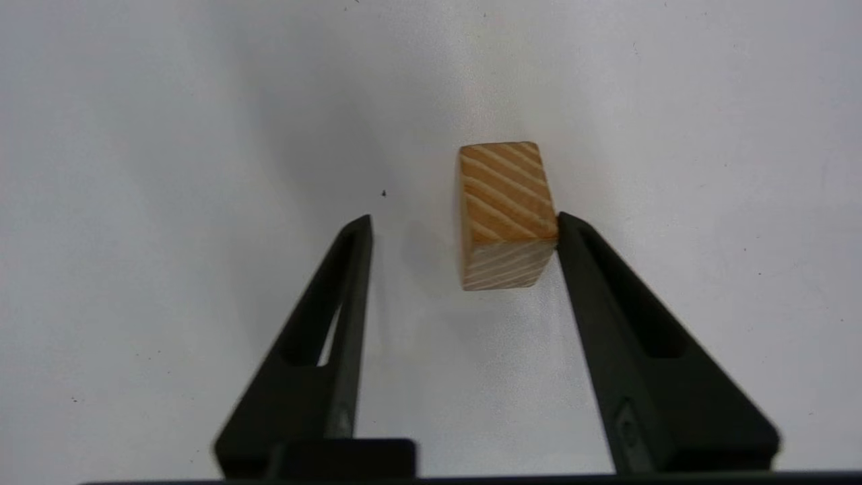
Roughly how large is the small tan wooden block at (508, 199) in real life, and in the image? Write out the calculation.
Actual size ≈ 4.8 cm
Edge pixels: (507, 143), (510, 287)
Size in the image = √((510 - 507)² + (287 - 143)²) = 144 px
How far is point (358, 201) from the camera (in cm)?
13.6
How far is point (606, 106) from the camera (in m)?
0.137
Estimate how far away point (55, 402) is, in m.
0.144
